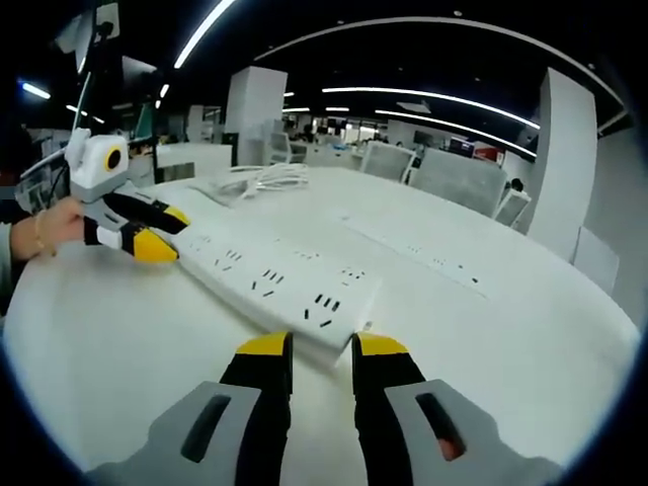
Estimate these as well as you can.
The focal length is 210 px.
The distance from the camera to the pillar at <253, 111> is 12.3 feet.
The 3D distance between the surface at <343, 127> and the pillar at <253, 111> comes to 6.7 feet.
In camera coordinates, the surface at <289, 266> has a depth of 0.6 feet.
